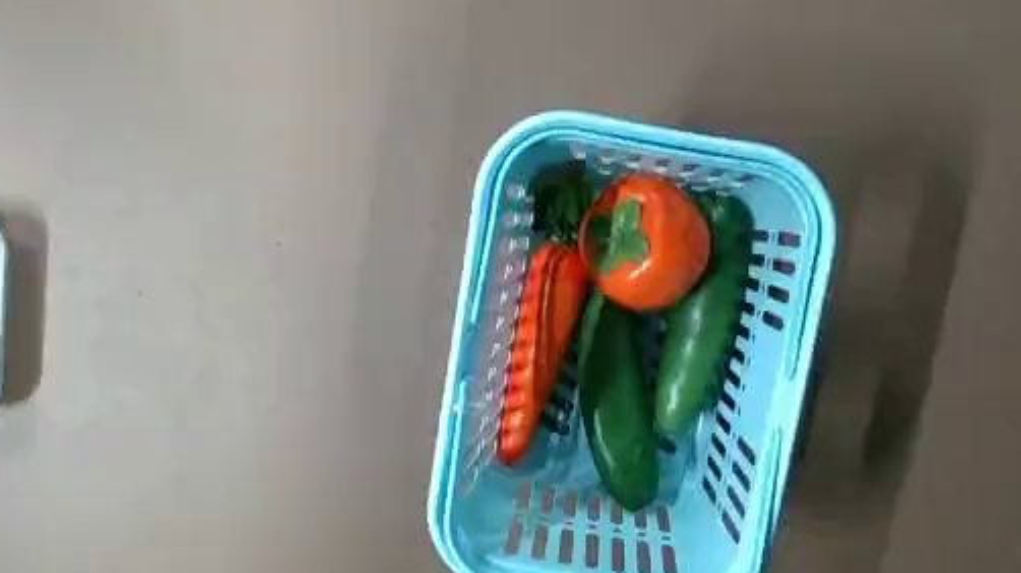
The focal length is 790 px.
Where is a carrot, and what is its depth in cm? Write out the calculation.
Position in the image: (558, 279)
Opposite edges: (506, 461), (567, 246)
Size in the image = √((567 − 506)² + (461 − 246)²) = 223 px
True size ≈ 16.7 cm
Distance from the camera = focal length × true size / size in the image = 790 × 16.7 / 223 = 59.2 cm
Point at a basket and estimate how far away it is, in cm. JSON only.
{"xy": [531, 531], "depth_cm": 51.1}
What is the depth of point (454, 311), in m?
0.585
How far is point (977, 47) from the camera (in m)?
0.565
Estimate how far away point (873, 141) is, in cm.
57.3
